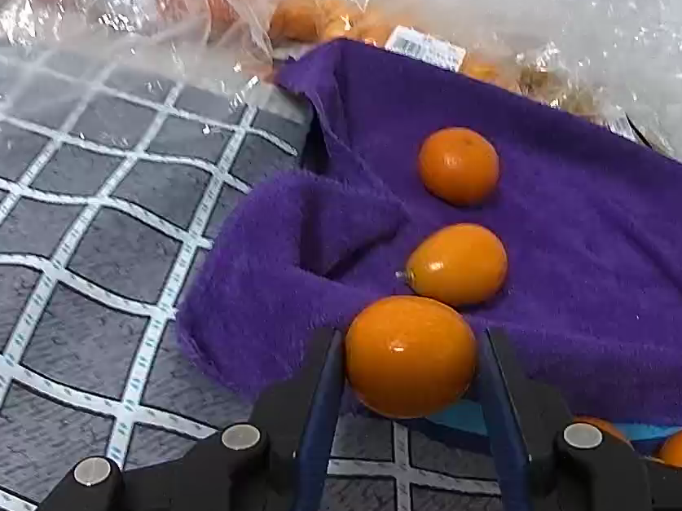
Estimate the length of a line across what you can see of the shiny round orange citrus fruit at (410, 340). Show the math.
Real size ≈ 2.9 cm
Endpoints: (410, 296), (410, 417)
Size in the image = 417 − 296 = 121 px
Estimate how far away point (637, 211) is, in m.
0.338
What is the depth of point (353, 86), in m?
0.293
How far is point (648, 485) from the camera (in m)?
0.061
